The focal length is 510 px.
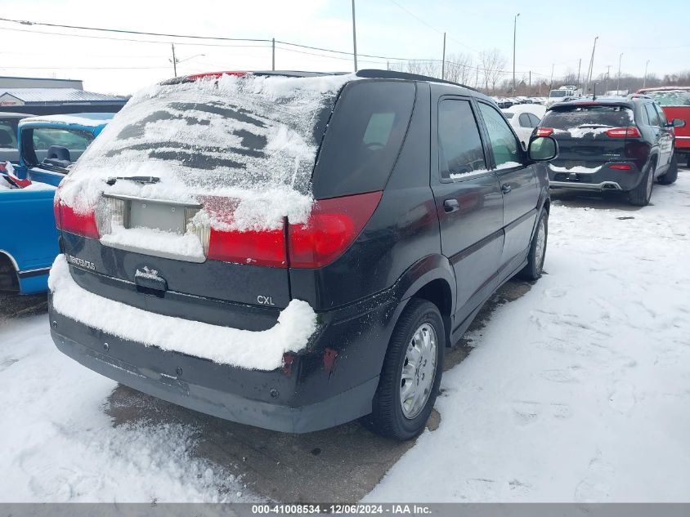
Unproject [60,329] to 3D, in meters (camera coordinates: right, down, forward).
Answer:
(-1.43, 0.36, 2.56)

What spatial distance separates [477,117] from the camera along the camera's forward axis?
137 inches

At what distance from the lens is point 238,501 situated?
7.36 ft

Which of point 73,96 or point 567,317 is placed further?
point 73,96

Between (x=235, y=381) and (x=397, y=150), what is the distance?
1.29 metres

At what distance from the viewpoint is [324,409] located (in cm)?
206

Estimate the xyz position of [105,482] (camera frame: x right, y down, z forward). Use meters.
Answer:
(-1.10, 1.02, 2.33)

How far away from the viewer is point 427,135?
2671 millimetres

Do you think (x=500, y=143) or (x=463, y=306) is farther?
(x=500, y=143)

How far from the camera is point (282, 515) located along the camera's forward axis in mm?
2192

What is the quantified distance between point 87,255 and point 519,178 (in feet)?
10.5

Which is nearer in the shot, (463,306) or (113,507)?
(113,507)

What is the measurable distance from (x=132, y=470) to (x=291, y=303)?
124 cm

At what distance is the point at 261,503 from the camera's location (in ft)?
7.37

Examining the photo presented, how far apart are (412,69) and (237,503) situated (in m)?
49.7

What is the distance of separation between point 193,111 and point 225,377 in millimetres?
1211

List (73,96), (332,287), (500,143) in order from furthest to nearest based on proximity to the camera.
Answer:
(73,96)
(500,143)
(332,287)

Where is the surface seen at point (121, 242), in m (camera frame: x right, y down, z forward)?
(-1.00, -0.07, 2.28)

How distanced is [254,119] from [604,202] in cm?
878

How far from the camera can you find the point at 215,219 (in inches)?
79.9

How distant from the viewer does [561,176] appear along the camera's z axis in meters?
8.55

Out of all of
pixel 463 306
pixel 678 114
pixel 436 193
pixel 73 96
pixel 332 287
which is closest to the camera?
pixel 332 287

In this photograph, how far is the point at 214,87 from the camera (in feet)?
7.81
